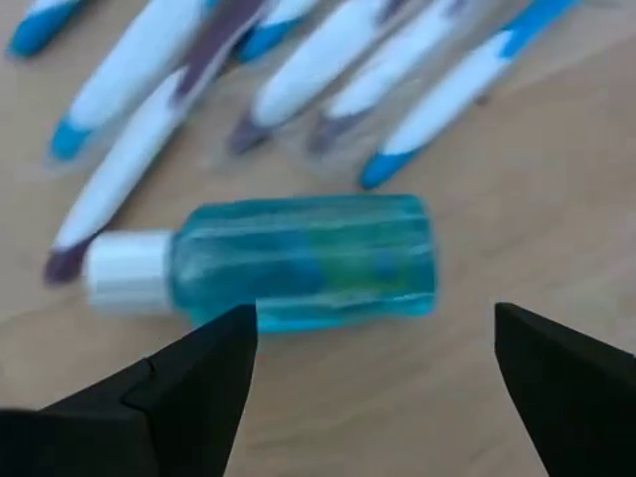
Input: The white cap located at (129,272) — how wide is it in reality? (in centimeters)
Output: About 2.2 centimeters
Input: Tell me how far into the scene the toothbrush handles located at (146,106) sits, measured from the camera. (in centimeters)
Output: About 12.6 centimeters
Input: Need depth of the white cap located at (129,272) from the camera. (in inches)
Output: About 4.3 inches
